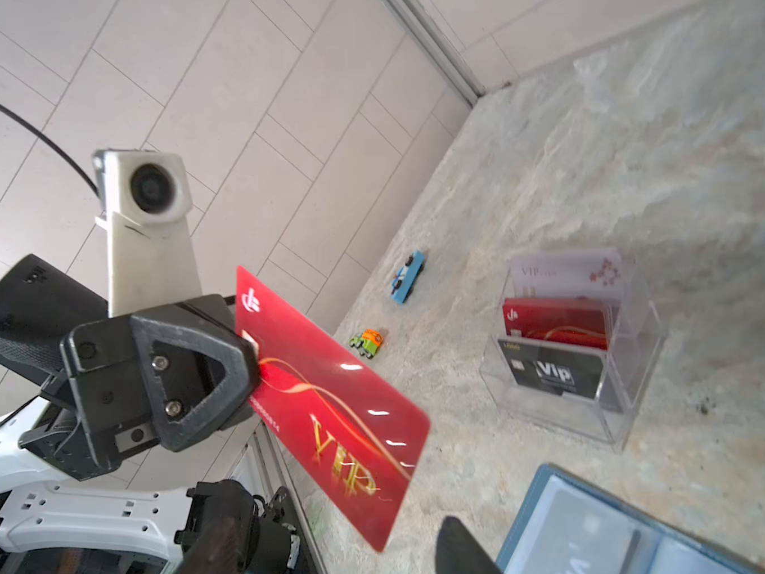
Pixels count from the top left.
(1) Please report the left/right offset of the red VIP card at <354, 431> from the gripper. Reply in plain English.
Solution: It's 0.9 cm right.
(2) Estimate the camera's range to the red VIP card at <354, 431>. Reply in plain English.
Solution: Estimated at 11.3 cm.
